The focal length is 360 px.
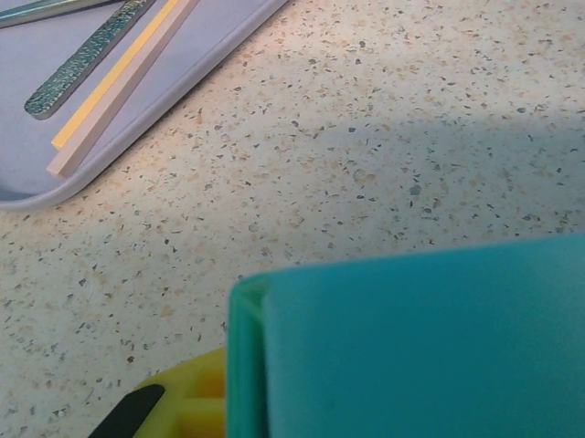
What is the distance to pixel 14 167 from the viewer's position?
16.2cm

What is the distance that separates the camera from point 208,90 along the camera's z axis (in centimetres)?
17.4

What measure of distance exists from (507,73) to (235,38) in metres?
0.13

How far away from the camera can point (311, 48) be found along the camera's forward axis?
0.18 metres

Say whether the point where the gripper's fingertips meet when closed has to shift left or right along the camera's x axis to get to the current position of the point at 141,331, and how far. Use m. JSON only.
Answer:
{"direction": "left", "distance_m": 0.058}

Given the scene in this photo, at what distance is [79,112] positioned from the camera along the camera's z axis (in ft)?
0.54

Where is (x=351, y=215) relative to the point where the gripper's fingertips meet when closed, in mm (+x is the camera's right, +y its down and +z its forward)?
(22, -35, 49)

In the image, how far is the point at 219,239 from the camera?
0.14 metres

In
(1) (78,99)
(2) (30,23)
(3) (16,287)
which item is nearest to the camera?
(3) (16,287)

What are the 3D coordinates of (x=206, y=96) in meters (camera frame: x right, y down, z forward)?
(-0.042, -0.060, 0.173)

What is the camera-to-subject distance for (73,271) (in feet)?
0.47

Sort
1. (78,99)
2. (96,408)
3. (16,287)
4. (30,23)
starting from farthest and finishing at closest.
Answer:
(30,23) → (78,99) → (16,287) → (96,408)

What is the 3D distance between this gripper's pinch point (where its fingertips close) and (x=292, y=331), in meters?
0.04

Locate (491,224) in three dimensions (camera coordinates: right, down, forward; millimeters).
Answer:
(76, 2, 136)

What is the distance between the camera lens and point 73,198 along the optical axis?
0.515 feet

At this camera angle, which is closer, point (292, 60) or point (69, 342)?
point (69, 342)

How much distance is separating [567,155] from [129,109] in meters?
0.19

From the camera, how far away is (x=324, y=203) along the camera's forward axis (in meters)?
0.14

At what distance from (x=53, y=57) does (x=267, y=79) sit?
0.12 meters

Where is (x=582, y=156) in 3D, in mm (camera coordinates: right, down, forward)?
(118, -25, 143)

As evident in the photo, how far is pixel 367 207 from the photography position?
14.3 cm

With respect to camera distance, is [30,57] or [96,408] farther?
[30,57]

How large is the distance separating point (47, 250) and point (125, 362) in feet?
0.20

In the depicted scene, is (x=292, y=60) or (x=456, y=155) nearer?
(x=456, y=155)

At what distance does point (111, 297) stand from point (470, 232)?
0.14 metres

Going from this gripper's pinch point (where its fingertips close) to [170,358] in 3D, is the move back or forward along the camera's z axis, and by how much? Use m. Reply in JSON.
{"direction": "forward", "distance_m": 0.034}

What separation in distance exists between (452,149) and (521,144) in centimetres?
2.9
